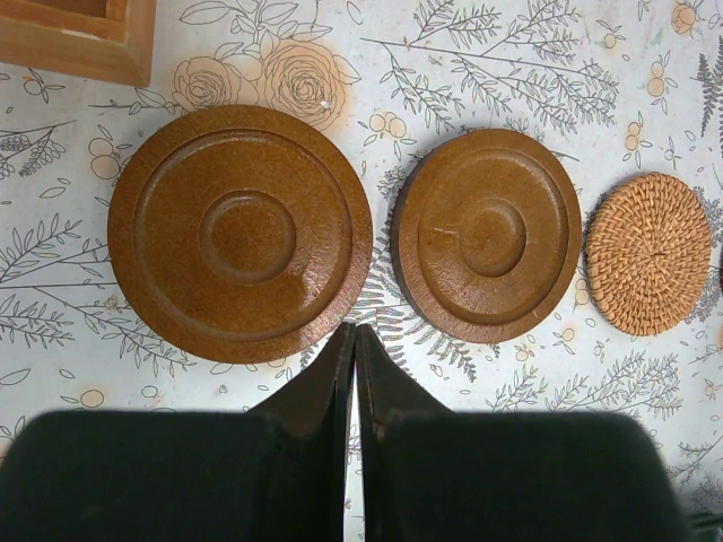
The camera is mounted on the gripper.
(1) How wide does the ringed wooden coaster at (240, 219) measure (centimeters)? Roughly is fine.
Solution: 11
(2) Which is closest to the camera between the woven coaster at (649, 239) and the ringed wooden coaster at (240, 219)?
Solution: ringed wooden coaster
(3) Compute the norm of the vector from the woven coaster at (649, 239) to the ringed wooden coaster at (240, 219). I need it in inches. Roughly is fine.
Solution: 9
